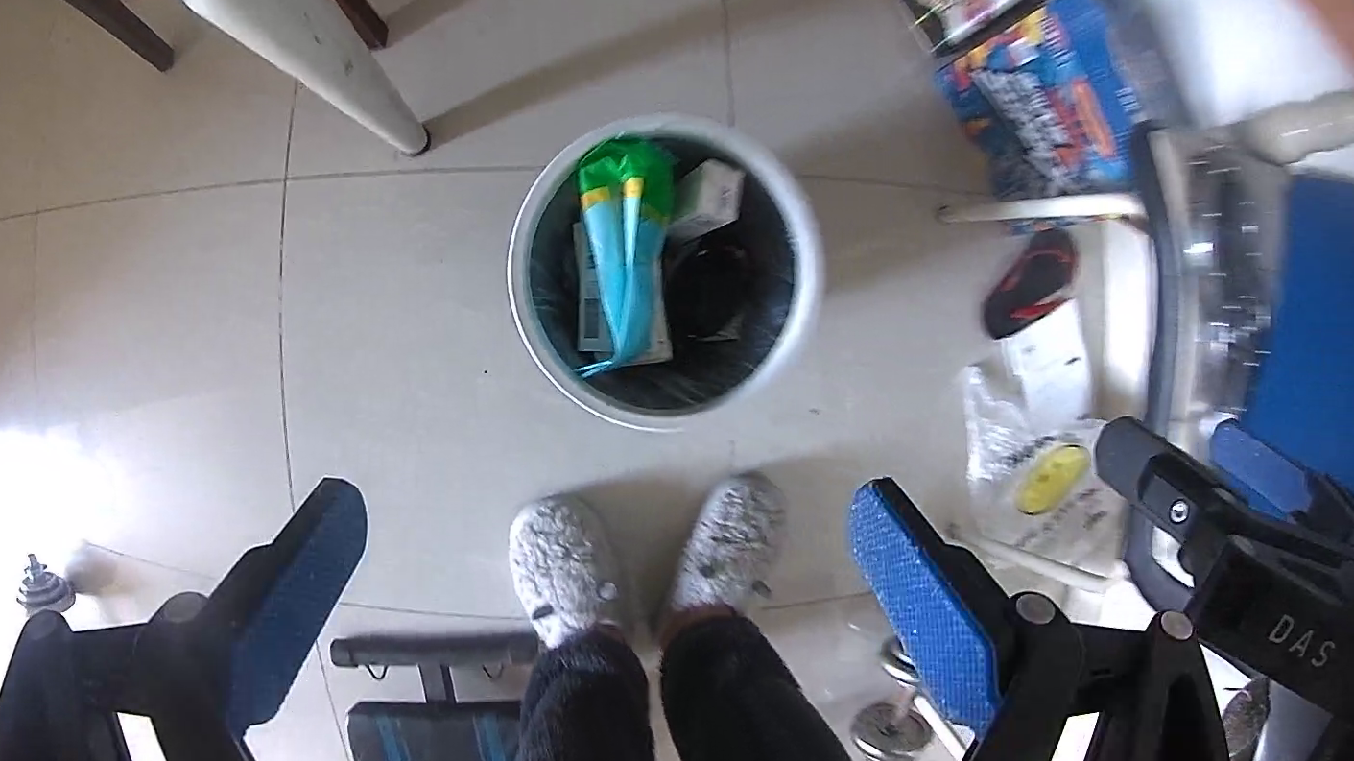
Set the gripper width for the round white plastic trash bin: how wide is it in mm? That'd be about 251 mm.
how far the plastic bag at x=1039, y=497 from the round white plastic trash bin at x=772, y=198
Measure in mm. Around 633 mm, point to point.
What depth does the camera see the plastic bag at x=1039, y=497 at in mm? Roughly 639 mm from the viewpoint.
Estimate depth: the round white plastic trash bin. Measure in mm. The round white plastic trash bin sits about 464 mm away.
